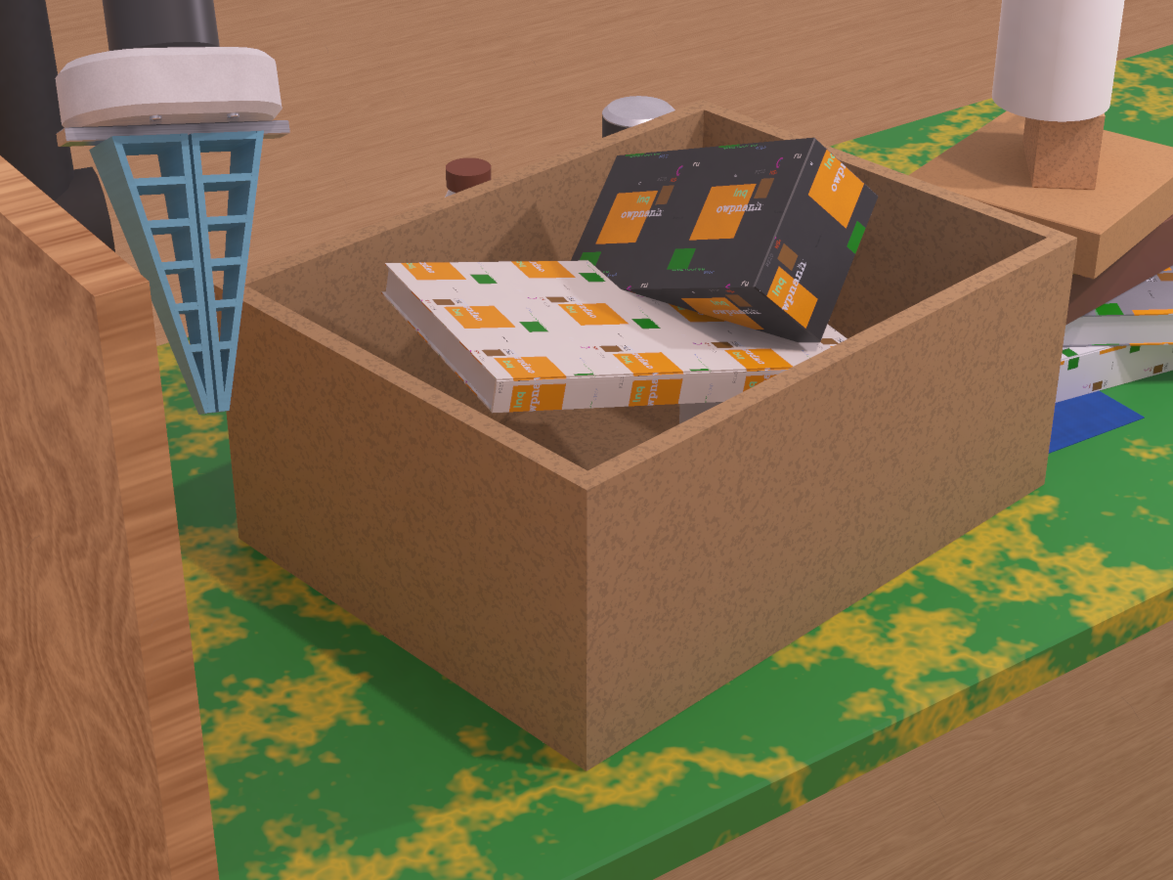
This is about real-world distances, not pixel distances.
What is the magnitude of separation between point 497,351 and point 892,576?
0.931ft

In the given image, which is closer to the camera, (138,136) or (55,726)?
(138,136)

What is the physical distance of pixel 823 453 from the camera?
1.12m

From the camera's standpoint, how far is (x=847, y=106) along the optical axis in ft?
13.37

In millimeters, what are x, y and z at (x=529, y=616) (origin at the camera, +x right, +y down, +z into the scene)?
(-29, 89, 1059)

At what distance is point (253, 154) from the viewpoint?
0.89 metres

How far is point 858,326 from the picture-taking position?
136.2 centimetres

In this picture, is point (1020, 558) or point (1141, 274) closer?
point (1020, 558)

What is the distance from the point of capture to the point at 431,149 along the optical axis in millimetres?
3889

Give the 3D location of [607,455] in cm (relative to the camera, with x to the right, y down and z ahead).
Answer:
(1.3, 1.0, 133.4)

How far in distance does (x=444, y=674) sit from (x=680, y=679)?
0.13 meters

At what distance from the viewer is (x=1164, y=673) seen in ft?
8.25

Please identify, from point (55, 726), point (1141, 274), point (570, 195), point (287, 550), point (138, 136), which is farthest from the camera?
point (1141, 274)

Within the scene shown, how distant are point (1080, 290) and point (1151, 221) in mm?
77

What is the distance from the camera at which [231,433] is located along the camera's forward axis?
1.22 meters

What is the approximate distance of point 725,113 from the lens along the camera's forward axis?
1.39 metres

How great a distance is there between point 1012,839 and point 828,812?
0.20 meters
